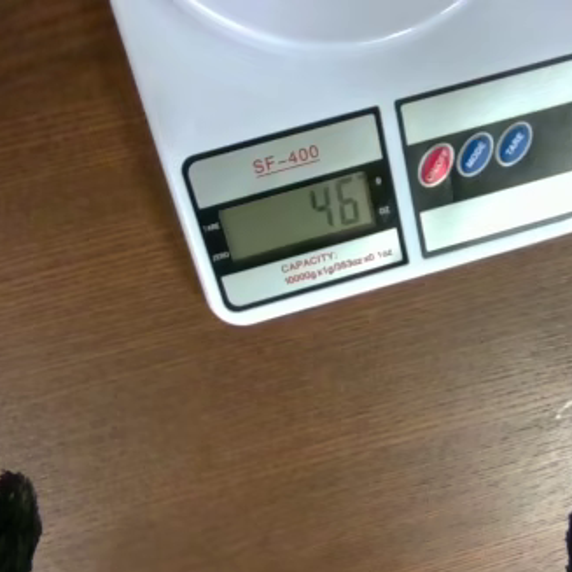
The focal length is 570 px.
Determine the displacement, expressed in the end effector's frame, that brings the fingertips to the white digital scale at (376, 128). Right: 0.021 metres, up: 0.045 metres and forward: 0.128 metres.
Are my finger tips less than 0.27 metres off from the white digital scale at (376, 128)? Yes.
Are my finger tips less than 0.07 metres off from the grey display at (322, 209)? No.
